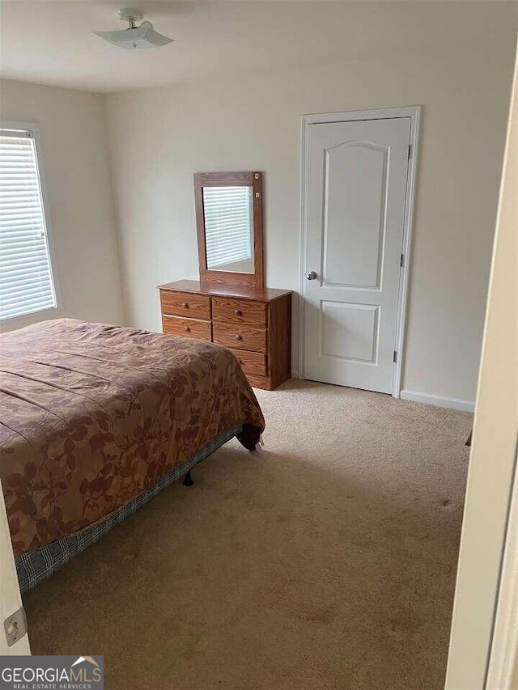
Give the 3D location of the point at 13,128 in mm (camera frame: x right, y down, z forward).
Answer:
(-1942, -1714, 3928)

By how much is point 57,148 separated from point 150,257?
1.24 metres

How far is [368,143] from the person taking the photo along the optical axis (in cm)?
358

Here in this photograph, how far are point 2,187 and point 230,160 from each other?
6.05 ft

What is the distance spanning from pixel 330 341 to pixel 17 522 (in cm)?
287

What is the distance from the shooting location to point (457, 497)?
2.69 meters

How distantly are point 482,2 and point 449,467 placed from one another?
8.05ft

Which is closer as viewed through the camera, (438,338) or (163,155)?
(438,338)

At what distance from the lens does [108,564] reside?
88.4 inches

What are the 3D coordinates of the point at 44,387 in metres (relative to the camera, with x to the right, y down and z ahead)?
(-1.00, 0.20, 2.32)

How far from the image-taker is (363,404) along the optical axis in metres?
3.85

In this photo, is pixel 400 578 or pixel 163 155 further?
pixel 163 155

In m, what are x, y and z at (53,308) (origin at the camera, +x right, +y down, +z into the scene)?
(-1.87, -0.33, 4.52)

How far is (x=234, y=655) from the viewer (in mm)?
1800

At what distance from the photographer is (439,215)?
3.45 m

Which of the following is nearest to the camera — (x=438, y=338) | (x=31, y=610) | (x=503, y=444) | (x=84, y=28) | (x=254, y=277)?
(x=503, y=444)

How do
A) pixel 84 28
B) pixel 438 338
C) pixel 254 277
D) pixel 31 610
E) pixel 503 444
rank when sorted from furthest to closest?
1. pixel 254 277
2. pixel 438 338
3. pixel 84 28
4. pixel 31 610
5. pixel 503 444

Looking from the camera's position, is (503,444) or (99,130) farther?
(99,130)

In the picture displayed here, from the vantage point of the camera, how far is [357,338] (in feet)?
13.2

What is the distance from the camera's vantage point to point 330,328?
162 inches

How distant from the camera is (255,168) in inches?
161

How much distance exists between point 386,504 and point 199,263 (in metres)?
2.84

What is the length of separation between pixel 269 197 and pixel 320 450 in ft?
6.94
